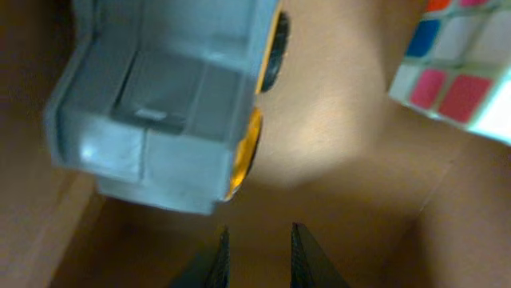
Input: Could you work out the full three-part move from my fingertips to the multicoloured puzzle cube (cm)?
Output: right 7.2, up 5.2, forward 2.2
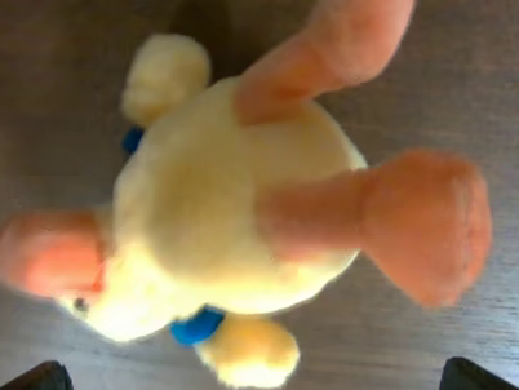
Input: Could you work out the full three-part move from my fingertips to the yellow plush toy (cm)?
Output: left 0.3, up 3.4, forward 1.6
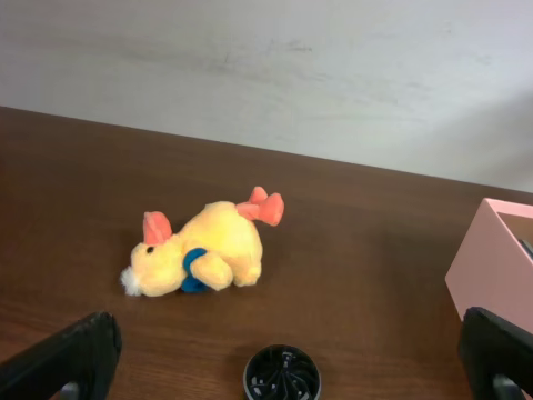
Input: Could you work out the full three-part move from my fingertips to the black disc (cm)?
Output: left 0.6, down 13.1, forward 8.7
